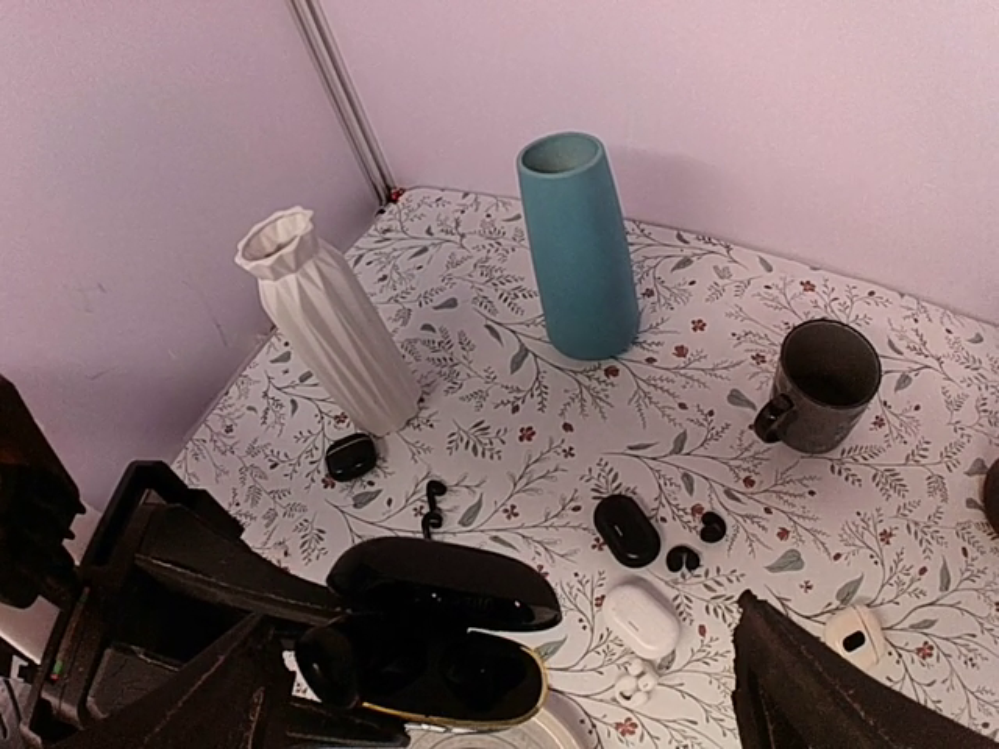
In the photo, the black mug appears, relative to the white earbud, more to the right.
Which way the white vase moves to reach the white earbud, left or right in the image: right.
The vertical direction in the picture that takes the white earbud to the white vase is up.
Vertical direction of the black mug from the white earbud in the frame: up
